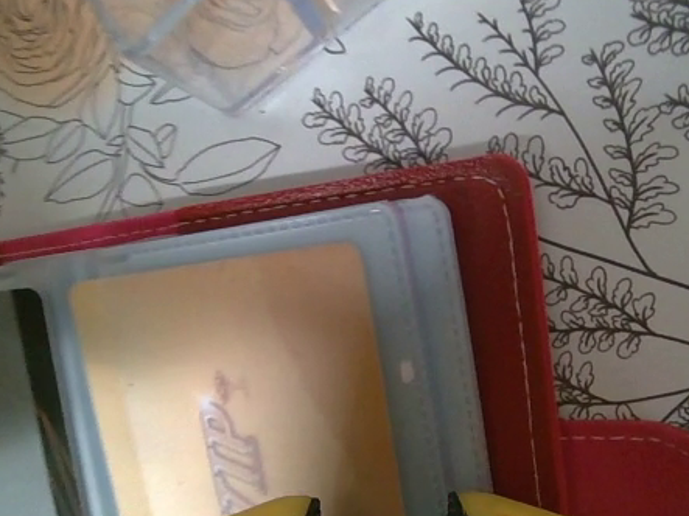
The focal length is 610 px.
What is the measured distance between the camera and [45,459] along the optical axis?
0.380 ft

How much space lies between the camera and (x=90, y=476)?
4.38 inches

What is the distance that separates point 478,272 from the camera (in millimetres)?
89

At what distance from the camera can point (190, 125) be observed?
108 millimetres

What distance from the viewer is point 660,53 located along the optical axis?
0.082 meters

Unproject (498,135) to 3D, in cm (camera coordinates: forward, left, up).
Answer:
(9.0, -2.3, 1.8)

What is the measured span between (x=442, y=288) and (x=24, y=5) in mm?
94

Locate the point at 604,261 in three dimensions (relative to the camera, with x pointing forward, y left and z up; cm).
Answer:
(8.7, -3.8, -0.1)

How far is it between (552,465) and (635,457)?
0.039 feet

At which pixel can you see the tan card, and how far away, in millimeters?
(234, 369), 98 millimeters

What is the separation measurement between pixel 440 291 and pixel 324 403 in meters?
0.025

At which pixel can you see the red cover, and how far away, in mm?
[506, 322], 88 mm

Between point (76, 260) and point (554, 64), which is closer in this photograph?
point (554, 64)

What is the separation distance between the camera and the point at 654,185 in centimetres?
8.3

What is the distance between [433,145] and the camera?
9.4 centimetres

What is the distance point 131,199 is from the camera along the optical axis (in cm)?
11.4

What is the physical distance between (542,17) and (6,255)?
0.106 meters
